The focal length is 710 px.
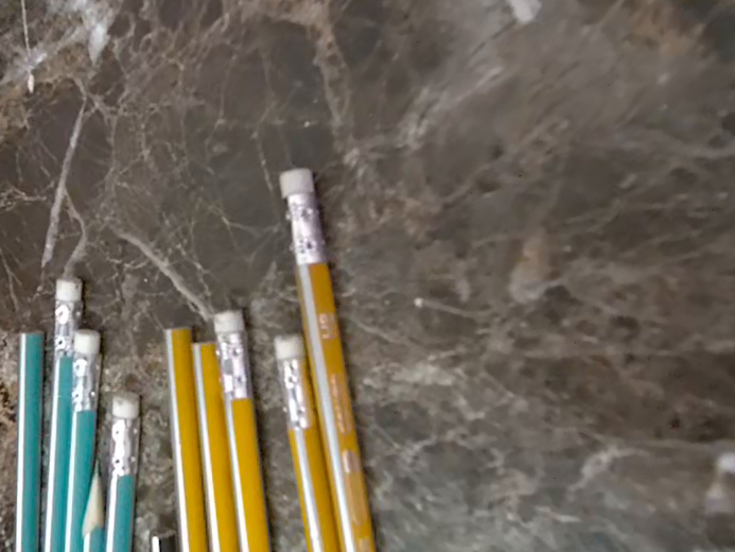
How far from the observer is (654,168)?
0.14 m

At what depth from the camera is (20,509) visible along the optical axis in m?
0.19

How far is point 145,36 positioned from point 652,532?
0.15 meters

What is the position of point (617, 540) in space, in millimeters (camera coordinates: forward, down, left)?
(145, 45, -42)

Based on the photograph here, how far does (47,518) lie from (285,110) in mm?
123

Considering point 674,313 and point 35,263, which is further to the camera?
point 35,263

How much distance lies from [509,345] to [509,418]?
0.01 m

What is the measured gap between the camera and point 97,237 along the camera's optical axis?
183 millimetres

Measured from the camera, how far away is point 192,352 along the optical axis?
167 millimetres

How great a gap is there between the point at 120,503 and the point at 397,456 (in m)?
0.07

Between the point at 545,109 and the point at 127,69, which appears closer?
the point at 545,109

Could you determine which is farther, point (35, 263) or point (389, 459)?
point (35, 263)

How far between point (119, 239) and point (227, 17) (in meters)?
0.06

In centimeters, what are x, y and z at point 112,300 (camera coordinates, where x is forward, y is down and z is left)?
(18.3, 0.6, 6.9)

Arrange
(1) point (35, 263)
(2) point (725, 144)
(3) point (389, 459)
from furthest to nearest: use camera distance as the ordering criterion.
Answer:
(1) point (35, 263) > (3) point (389, 459) > (2) point (725, 144)

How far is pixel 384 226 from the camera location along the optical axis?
157mm

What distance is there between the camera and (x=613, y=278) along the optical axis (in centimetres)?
14.4

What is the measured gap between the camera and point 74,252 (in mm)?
186

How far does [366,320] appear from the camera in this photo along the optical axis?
0.521 feet

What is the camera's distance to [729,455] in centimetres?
13.9

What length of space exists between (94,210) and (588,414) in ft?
0.41

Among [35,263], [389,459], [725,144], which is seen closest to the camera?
[725,144]

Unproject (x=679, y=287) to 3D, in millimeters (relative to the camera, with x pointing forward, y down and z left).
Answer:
(140, 2, -50)
